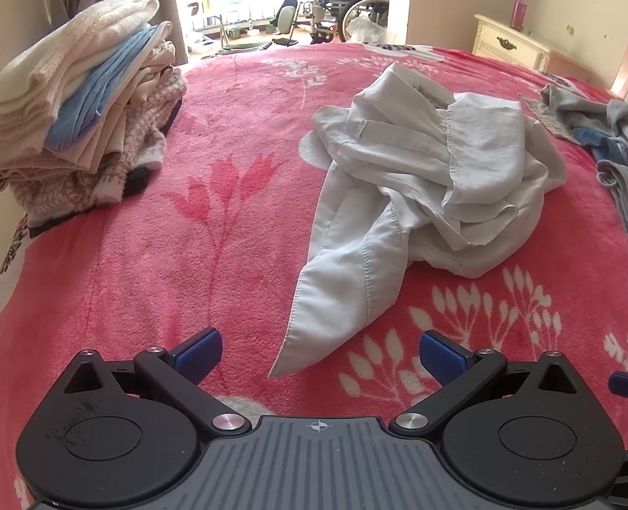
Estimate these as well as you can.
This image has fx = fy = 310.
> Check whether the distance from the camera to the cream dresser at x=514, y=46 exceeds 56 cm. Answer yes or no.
Yes
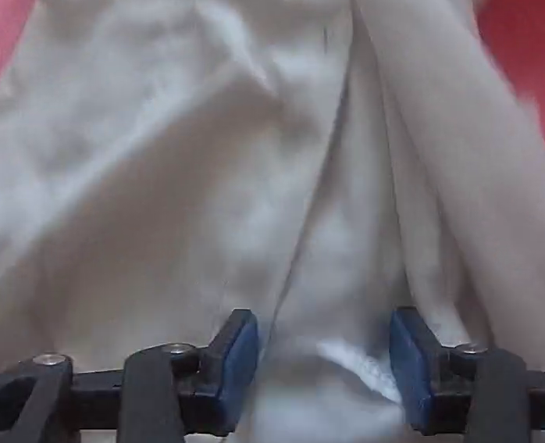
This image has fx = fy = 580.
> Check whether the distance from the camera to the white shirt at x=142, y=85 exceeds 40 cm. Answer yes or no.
No
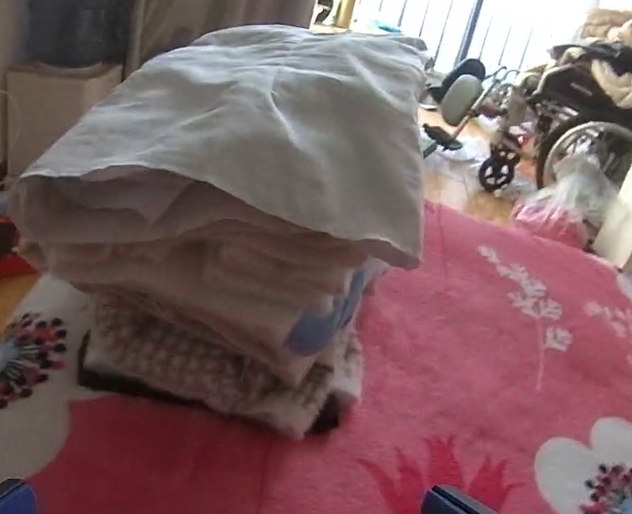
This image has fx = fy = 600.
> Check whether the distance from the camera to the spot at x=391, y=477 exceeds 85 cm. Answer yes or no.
No
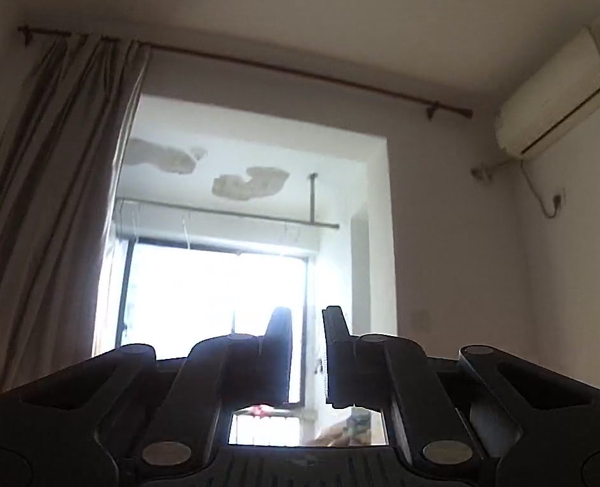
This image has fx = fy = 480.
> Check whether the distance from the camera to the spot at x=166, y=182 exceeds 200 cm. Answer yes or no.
Yes
